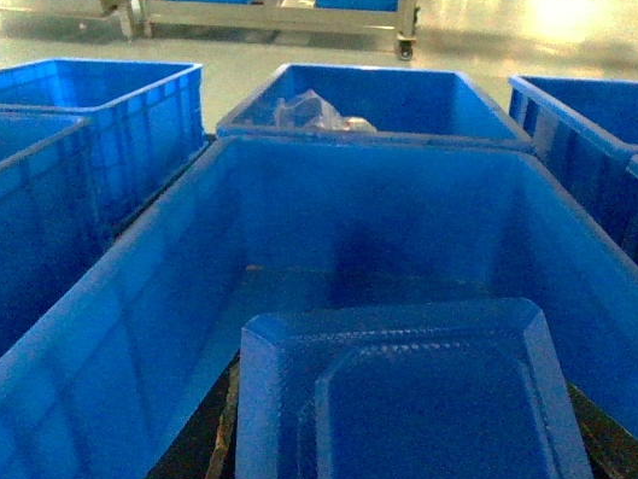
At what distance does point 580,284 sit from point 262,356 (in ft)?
1.07

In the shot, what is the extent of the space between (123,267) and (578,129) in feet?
1.84

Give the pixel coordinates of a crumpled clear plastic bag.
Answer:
(319, 111)

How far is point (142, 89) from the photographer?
0.72 meters

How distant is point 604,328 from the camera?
0.30 meters

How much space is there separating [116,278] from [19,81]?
31.93 inches

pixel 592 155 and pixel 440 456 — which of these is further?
pixel 592 155

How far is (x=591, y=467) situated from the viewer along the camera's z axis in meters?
0.06

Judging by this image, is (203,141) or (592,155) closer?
(592,155)

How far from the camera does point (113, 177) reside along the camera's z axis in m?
0.66

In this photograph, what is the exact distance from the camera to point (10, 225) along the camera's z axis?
43.7cm

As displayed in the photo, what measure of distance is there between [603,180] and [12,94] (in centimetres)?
94.9

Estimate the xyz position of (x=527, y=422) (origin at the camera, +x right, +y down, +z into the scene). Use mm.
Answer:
(28, 24, 63)

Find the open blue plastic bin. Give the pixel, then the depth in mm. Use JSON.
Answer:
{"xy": [156, 304], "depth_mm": 330}

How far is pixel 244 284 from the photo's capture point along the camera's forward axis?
54.4 centimetres

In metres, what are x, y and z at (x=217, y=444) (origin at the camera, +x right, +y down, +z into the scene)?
(-0.014, 0.027, 0.065)

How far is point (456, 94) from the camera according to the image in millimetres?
885

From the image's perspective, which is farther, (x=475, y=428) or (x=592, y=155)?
(x=592, y=155)

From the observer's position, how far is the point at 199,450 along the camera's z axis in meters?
0.06
